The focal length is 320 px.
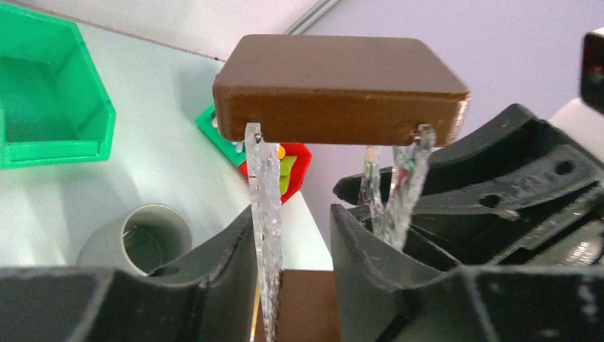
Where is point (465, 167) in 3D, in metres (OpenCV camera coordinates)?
(0.099, -0.002, 0.191)

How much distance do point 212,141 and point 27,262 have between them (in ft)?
1.113

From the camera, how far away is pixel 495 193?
15.9 cm

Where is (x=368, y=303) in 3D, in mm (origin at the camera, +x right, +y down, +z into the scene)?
(14, 29, 69)

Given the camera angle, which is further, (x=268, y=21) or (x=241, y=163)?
(x=268, y=21)

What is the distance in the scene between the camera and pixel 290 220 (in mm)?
734

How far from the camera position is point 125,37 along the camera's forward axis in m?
0.591

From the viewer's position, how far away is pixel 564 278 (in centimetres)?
3.3

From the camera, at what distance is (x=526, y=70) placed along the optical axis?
0.636 m

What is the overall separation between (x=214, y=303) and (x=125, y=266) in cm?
31.5

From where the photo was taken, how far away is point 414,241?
183 millimetres

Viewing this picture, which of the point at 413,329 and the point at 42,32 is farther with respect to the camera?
the point at 42,32

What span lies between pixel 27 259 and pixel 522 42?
2.864 feet

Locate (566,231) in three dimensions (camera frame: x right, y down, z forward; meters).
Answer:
(0.132, 0.030, 0.158)

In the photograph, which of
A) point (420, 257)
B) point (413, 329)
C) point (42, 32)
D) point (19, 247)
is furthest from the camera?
point (42, 32)

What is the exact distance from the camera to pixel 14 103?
1.270 ft

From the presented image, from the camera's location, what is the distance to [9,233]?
32.9 centimetres

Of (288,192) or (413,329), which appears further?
(288,192)

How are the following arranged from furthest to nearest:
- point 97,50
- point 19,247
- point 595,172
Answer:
point 97,50
point 19,247
point 595,172

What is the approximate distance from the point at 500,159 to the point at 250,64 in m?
0.161

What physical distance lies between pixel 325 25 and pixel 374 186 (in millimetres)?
758

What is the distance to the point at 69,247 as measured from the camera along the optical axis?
36.6 cm

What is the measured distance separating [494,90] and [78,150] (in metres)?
0.746
